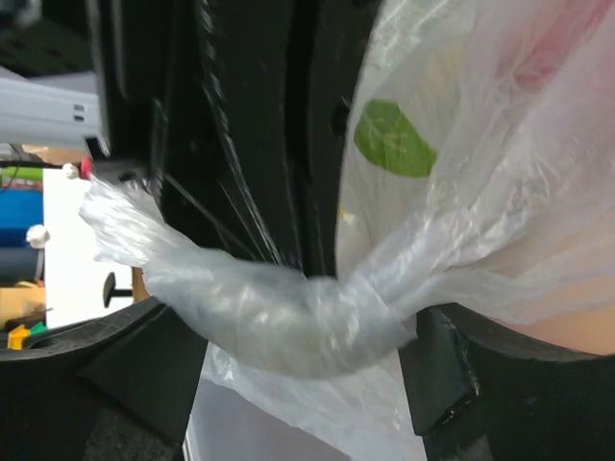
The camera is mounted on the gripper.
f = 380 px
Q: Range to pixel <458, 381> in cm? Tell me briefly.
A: Roughly 7.7 centimeters from the viewpoint.
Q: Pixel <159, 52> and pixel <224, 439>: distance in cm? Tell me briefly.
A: ~62.8 centimeters
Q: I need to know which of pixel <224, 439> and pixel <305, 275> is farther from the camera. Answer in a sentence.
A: It's pixel <224, 439>.
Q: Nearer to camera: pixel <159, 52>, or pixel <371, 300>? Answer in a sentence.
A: Pretty sure it's pixel <159, 52>.
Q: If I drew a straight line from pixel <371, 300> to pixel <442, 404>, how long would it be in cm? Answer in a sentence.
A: The distance is about 3.3 centimeters.
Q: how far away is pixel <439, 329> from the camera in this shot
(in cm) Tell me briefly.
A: Around 8.9 centimeters.
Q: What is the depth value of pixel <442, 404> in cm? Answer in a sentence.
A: I'd say 8.7 centimeters.
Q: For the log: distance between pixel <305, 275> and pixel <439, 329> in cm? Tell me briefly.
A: Straight line: 4.3 centimeters.
